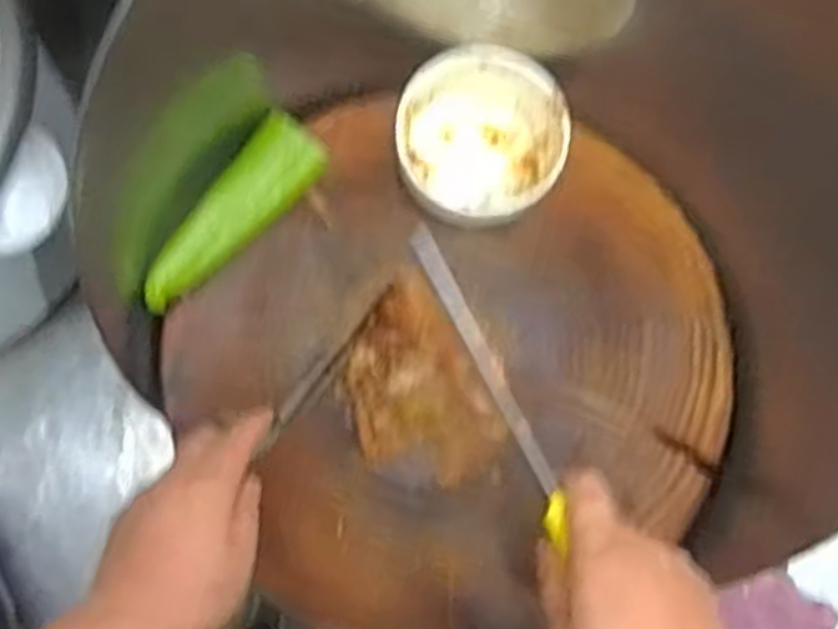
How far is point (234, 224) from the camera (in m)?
0.573
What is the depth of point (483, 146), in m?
0.556
